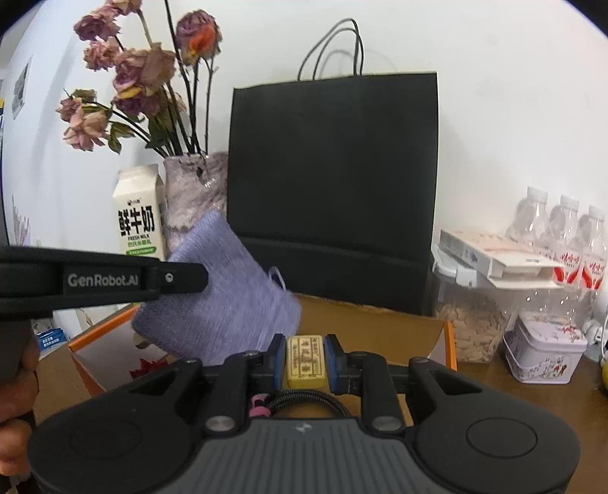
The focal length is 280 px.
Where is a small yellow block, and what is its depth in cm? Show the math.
Location: (304, 350)
Edge pixels: (286, 362), (324, 361)
Span in the image = sqrt((324 - 286)**2 + (362 - 361)**2) = 38 px
Real span ~ 1.5 cm
Depth = focal length * real span / span in the image = 280 * 1.5 / 38 = 11.1 cm
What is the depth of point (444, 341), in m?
0.250
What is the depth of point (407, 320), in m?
0.284
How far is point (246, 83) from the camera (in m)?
0.383
